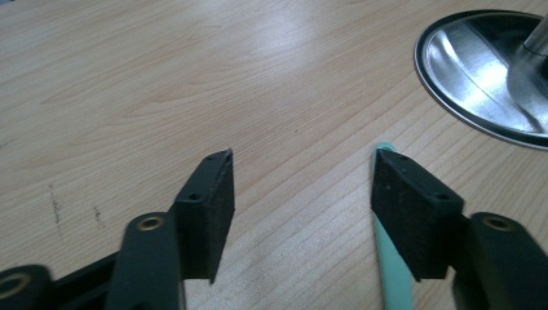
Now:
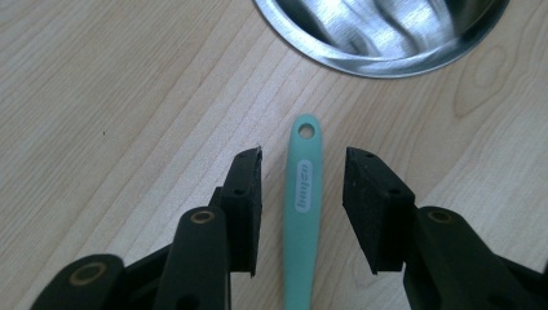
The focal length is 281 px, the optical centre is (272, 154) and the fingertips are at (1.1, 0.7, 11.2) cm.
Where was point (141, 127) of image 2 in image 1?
[324, 134]
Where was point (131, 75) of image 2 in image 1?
[325, 102]
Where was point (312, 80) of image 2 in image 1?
[466, 136]
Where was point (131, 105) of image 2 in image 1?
[320, 119]
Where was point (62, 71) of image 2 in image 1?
[278, 90]
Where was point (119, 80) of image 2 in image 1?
[316, 103]
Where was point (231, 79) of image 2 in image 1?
[400, 120]
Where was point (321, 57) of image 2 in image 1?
[472, 122]
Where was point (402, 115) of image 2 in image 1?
out of view
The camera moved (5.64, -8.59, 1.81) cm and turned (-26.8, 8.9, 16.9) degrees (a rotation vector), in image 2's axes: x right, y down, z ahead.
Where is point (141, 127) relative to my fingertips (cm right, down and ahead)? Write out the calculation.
Match in image 1: (324, 134)
Lens distortion: small
With the camera's turn undone = (324, 134) rotated by (26.8, -8.9, -16.9) degrees = (254, -21)
Parallax in y = -21 - 127 = -148 px
Pixels from centre = -21 - 154 = -175 px
Depth = (focal length * move down - pixels from centre * move ahead) / parallax = (281 * (-8.59) - (-175) * 1.81) / (-148) = (-2413.79 - (-316.75)) / (-148) = -2097.04 / (-148) = 14.2 cm
Right of the camera = (x - centre x) * depth / focal length = (141 - 272) * 14.2 / 281 = -6.6 cm
Down from the camera = (y - centre y) * depth / focal length = (127 - 154) * 14.2 / 281 = -1.4 cm
From the fingertips = (right, down, depth) - fingertips = (-6.6, -1.4, 14.2) - (1.1, 0.7, 11.2) = (-7.7, -2.1, 3.0) cm
Is that point where the fingertips would close? no
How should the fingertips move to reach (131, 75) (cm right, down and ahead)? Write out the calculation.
Match in image 1: (325, 102)
Lens distortion: small
With the camera's turn undone = (325, 102) rotated by (26.8, -8.9, -16.9) degrees = (244, -67)
Parallax in y = -67 - 75 = -142 px
Pixels from centre = -67 - 154 = -221 px
Depth = (focal length * move down - pixels from centre * move ahead) / parallax = (281 * (-8.59) - (-221) * 1.81) / (-142) = (-2413.79 - (-400.01)) / (-142) = -2013.78 / (-142) = 14.2 cm
Right of the camera = (x - centre x) * depth / focal length = (131 - 272) * 14.2 / 281 = -7.1 cm
Down from the camera = (y - centre y) * depth / focal length = (75 - 154) * 14.2 / 281 = -4.0 cm
From the fingertips = (right, down, depth) - fingertips = (-7.1, -4.0, 14.2) - (1.1, 0.7, 11.2) = (-8.2, -4.7, 3.0) cm
Is that point where the fingertips would close? no
